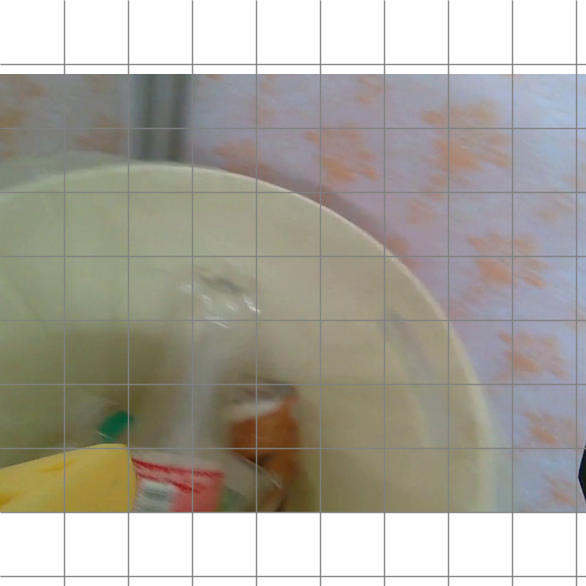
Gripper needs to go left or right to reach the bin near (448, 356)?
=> right
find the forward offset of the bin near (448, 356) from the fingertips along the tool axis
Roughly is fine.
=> about 137 millimeters
